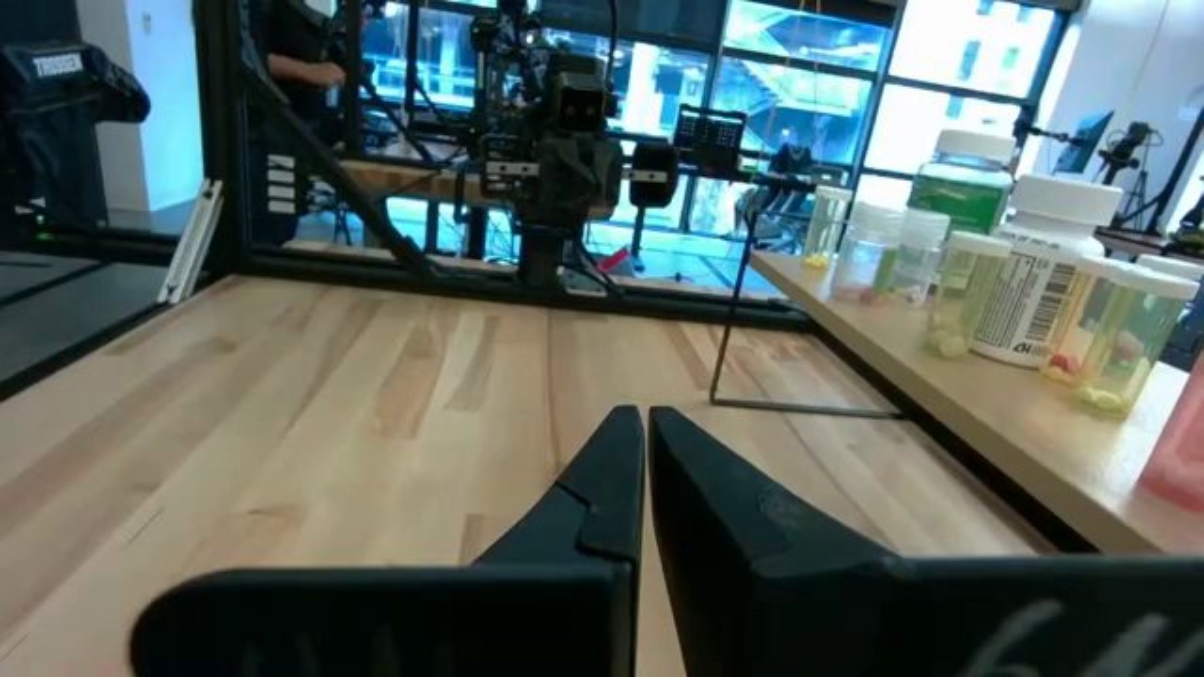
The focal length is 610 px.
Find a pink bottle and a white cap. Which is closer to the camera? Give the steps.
Pink bottle: pixel (1172, 478), depth ≈ 20.1 cm
White cap: pixel (960, 141), depth ≈ 41.8 cm
Compare the depths: 20.1 < 41.8
Answer: pink bottle
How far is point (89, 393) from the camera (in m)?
0.396
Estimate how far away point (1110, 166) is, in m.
3.130
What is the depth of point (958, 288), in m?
0.338
